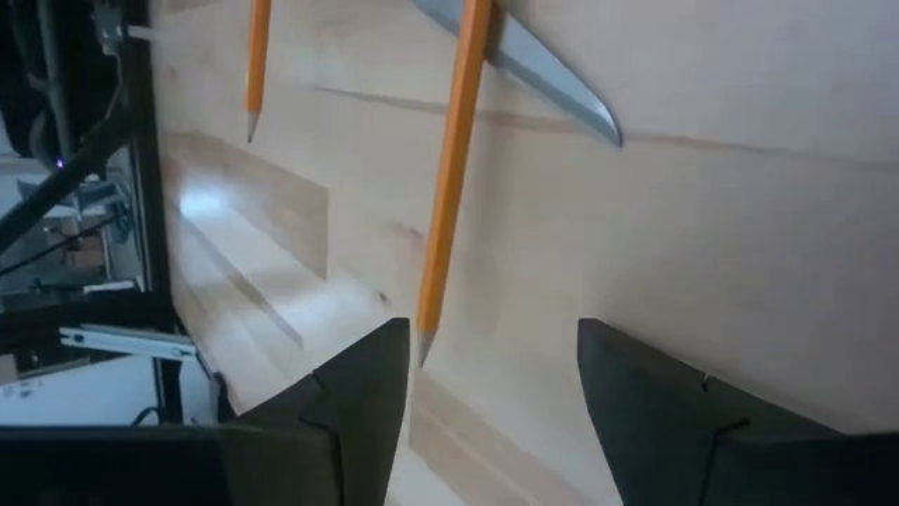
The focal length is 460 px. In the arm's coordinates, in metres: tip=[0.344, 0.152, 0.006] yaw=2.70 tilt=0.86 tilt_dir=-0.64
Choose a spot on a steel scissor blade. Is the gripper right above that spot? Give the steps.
Steel scissor blade: at (541, 78)
Going straight down, the gripper lands at: (551, 312)
Error right in the image ≈ -0.005 m
Error up in the image ≈ 0.061 m
Image right, in the arm's axes = (cos(yaw), sin(yaw)) = (cos(2.70), sin(2.70)) = (-0.904, 0.427)
Image up, in the arm's axes = (-sin(yaw), cos(yaw)) = (-0.427, -0.904)
Move = error right * image right + error up * image up = -0.005 * (-0.904, 0.427) + 0.061 * (-0.427, -0.904) = (-0.022, -0.057) m
Goal = tip + move = (0.344, 0.152) + (-0.022, -0.057) = (0.322, 0.095) m
Length of the move = sqrt((-0.022)^2 + (-0.057)^2) = 0.061 m
Lined up (within 0.02 m)? 0.061 >= 0.02, so no
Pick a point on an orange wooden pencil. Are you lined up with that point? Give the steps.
Orange wooden pencil: at (448, 167)
Going straight down, the gripper lands at: (551, 312)
Error right in the image ≈ -0.026 m
Error up in the image ≈ 0.037 m
Image right, in the arm's axes = (cos(yaw), sin(yaw)) = (cos(2.70), sin(2.70)) = (-0.904, 0.427)
Image up, in the arm's axes = (-sin(yaw), cos(yaw)) = (-0.427, -0.904)
Move = error right * image right + error up * image up = -0.026 * (-0.904, 0.427) + 0.037 * (-0.427, -0.904) = (0.008, -0.045) m
Goal = tip + move = (0.344, 0.152) + (0.008, -0.045) = (0.352, 0.107) m
Length of the move = sqrt(0.008^2 + (-0.045)^2) = 0.046 m
Lined up (within 0.02 m)? 0.046 >= 0.02, so no
